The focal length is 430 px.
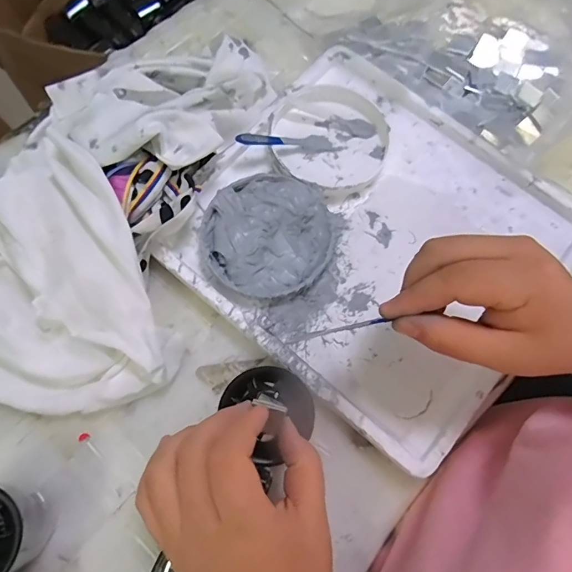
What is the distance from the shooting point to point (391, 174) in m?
0.36

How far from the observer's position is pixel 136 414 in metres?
0.31

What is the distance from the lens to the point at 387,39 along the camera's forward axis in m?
0.42

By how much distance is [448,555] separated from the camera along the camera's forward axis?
22.9 cm

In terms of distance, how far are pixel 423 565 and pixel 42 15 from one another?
3.341 ft

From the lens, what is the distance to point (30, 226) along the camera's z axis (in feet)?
1.00

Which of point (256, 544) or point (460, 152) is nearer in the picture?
point (256, 544)

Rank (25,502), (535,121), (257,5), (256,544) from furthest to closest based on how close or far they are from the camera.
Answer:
(257,5) → (535,121) → (25,502) → (256,544)

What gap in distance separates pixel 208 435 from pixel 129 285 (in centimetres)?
13.1

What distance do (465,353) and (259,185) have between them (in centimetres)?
19.9

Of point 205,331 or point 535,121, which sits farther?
point 535,121

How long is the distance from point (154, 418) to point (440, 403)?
0.670 feet

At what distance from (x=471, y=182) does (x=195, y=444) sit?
301mm

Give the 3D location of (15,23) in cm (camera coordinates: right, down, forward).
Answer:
(-47.0, -45.6, 76.7)

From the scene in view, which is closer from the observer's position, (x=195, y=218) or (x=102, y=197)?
(x=102, y=197)

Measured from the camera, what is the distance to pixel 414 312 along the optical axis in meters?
0.23

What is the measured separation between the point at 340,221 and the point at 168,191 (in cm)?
13.5

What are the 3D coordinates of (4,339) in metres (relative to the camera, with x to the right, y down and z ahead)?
(-0.189, 0.036, 0.292)

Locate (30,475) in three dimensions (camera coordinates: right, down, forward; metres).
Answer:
(-0.172, 0.128, 0.291)

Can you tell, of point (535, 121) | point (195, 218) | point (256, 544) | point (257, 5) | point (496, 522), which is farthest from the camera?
point (257, 5)

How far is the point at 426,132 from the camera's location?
0.38m

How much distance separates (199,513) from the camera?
0.662 feet

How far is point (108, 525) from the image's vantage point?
0.936ft
